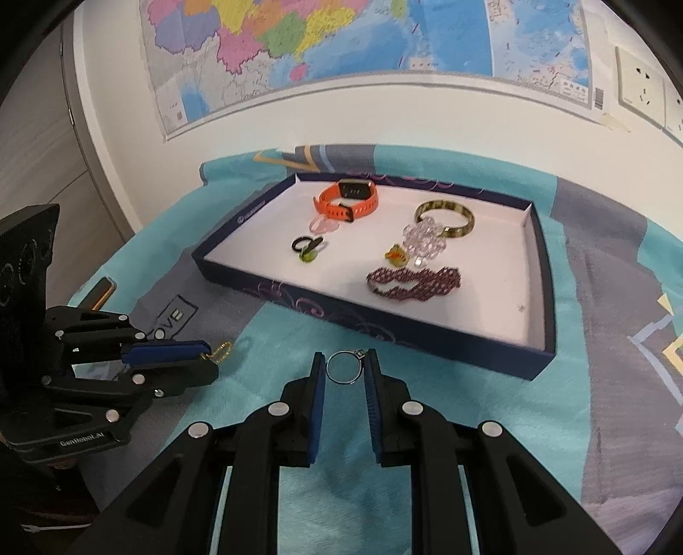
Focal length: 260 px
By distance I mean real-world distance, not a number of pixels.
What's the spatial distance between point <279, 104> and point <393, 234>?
324 millimeters.

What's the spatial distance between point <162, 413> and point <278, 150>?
429 millimeters.

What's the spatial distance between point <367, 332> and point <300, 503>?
112 millimeters.

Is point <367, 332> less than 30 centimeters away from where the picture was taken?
Yes.

